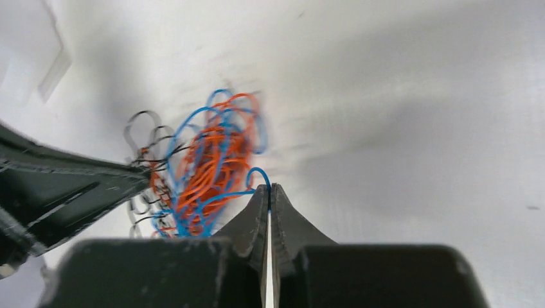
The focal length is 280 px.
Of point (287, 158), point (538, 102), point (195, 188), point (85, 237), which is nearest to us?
point (538, 102)

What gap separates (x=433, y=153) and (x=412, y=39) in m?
0.058

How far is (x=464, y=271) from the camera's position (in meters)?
0.030

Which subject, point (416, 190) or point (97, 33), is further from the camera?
point (97, 33)

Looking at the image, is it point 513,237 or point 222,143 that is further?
point 222,143

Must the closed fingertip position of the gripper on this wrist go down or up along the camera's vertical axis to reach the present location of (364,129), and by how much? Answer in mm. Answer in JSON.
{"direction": "up", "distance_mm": 32}

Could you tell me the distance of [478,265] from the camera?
141 mm

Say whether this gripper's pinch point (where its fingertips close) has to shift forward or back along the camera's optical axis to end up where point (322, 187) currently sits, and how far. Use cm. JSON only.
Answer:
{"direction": "forward", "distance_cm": 3.0}

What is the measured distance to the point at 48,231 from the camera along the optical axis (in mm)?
195

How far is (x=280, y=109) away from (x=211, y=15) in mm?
85

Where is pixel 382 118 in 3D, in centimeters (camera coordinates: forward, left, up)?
(15.1, -6.2, 1.9)

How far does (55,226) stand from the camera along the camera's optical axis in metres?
0.198

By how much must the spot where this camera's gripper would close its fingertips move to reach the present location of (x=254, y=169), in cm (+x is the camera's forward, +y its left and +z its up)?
(5.8, 1.0, 0.6)

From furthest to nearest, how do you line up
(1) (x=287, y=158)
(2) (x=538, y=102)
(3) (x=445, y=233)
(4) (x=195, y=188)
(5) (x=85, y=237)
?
(5) (x=85, y=237) → (4) (x=195, y=188) → (1) (x=287, y=158) → (3) (x=445, y=233) → (2) (x=538, y=102)

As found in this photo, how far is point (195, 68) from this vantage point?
21.8 centimetres

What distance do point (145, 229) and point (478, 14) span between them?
0.337 m

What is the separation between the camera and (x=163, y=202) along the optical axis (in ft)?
0.921

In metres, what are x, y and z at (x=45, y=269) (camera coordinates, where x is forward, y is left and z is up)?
(0.598, 0.484, -0.254)

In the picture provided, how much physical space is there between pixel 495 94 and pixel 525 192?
0.047 meters

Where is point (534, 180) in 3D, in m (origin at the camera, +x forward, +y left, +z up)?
(0.122, -0.118, -0.012)

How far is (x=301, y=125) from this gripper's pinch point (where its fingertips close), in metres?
0.051

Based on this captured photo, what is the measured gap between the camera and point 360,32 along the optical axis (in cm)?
14.7

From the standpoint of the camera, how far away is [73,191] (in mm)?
200

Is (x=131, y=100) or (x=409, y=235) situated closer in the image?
(x=409, y=235)

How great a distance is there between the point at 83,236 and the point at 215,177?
0.347 meters

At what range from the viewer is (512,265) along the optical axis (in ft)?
0.438

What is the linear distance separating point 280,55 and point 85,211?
182 mm
